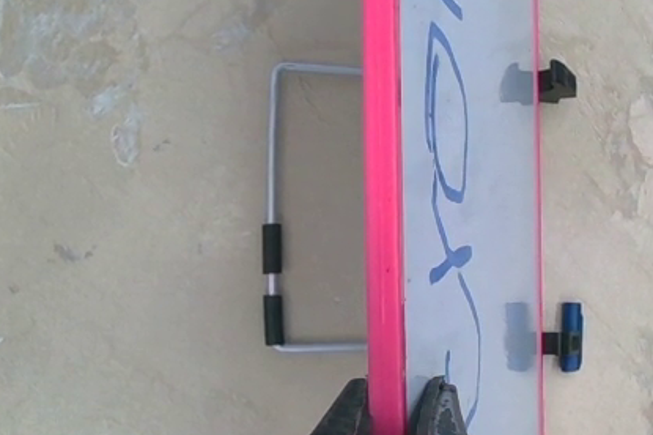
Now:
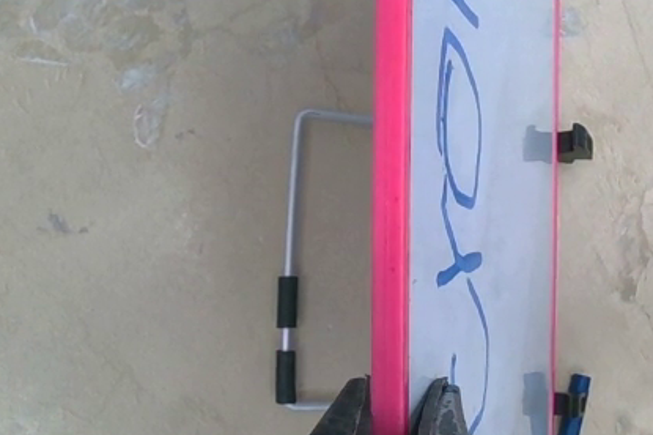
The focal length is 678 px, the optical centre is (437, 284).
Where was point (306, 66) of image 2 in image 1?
[262, 55]
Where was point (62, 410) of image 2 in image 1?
[105, 420]
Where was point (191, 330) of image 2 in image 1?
[206, 327]
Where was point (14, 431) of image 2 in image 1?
out of view
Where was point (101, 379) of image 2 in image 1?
[134, 386]
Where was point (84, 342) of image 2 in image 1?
[111, 356]
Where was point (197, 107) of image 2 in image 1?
[167, 117]
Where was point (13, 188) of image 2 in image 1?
[17, 228]
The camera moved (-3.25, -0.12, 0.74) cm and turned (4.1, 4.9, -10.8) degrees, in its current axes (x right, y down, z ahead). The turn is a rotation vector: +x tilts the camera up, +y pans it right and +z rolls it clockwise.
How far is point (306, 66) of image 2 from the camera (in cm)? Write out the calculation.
Match in image 1: (262, 55)
Lens distortion: small
Without the rotation = (262, 55) rotated by (-4.1, -4.9, 10.8) degrees = (246, 69)
Shift in x = 246 − 306 = -60 px
Pixels from centre = 246 − 437 = -191 px
Depth = (focal length × move right − pixels from centre × move ahead) ÷ shift = (678 × (-3.25) − (-191) × 0.74) ÷ (-60) = (-2203.5 − (-141.34)) ÷ (-60) = -2062.16 ÷ (-60) = 34.4 cm
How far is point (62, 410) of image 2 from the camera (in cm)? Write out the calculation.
Match in image 1: (105, 420)
Lens distortion: small
Without the rotation = (105, 420) rotated by (-4.1, -4.9, 10.8) degrees = (-1, 404)
Shift in x = -1 − 62 = -63 px
Pixels from centre = -1 − 437 = -438 px
Depth = (focal length × move right − pixels from centre × move ahead) ÷ shift = (678 × (-3.25) − (-438) × 0.74) ÷ (-63) = (-2203.5 − (-324.12)) ÷ (-63) = -1879.38 ÷ (-63) = 29.8 cm
